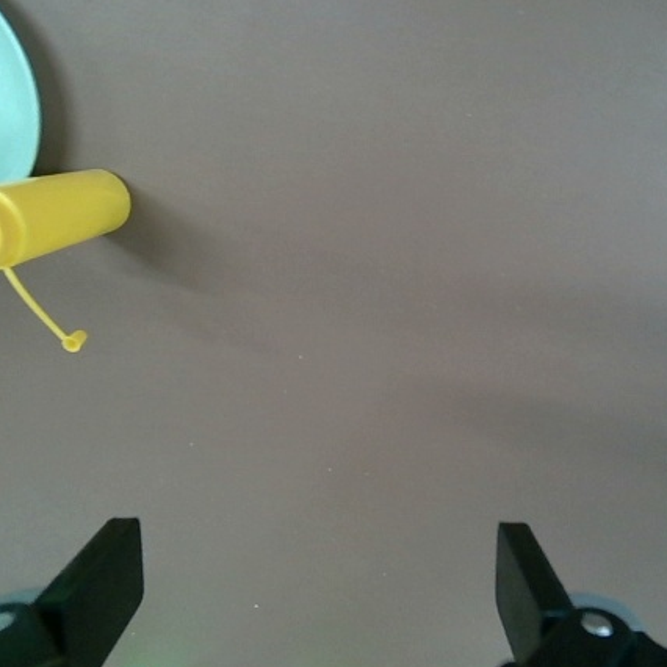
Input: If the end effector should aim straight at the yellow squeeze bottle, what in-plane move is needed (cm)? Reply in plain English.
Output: Just 18.2 centimetres to the left and 8.9 centimetres up.
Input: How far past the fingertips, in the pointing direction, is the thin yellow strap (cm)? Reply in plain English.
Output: 19.4 centimetres.
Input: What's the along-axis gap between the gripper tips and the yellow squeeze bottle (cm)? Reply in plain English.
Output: Roughly 17.1 centimetres.
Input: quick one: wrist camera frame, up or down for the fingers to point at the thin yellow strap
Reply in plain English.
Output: Up, in its own frame.
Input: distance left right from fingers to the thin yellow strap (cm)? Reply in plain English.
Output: 15.7 centimetres to the left or so.
